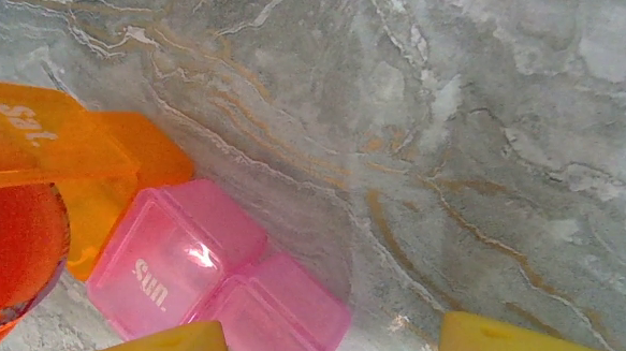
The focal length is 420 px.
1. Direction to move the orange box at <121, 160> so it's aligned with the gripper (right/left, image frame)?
Right
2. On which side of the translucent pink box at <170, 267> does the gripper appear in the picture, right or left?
Right
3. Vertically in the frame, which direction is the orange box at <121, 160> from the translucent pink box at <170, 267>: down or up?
Up
